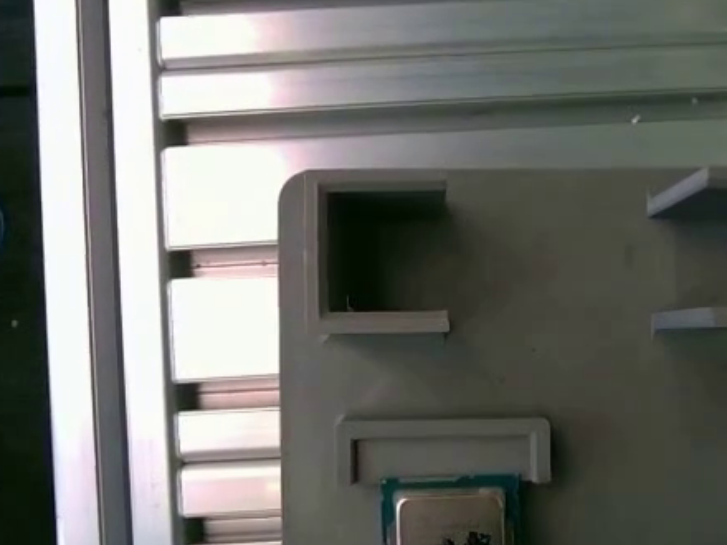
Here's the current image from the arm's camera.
Can you tell how far the spot at pixel [33, 261] is from the camera? A rough figure will do. Don't use digits.
one thousand one hundred ten millimetres
Find the distance between the spot at pixel [724, 187] and the camera. A rough figure will do. Don't use digits.
one hundred forty-eight millimetres
Seen from the camera, which is farther off, the spot at pixel [470, 445] or the spot at pixel [342, 40]?
the spot at pixel [342, 40]
Depth reading at the spot at pixel [613, 195]? A rough figure will do. Don't use digits.
one hundred eighty-seven millimetres
Can you tell how far the spot at pixel [579, 420] is from the camera? A rough figure will do. Don't use digits.
one hundred eighty-one millimetres
Next, the distance between the spot at pixel [33, 261] and the spot at pixel [342, 40]. A rough figure will do. Don't use digits.
one thousand forty-eight millimetres
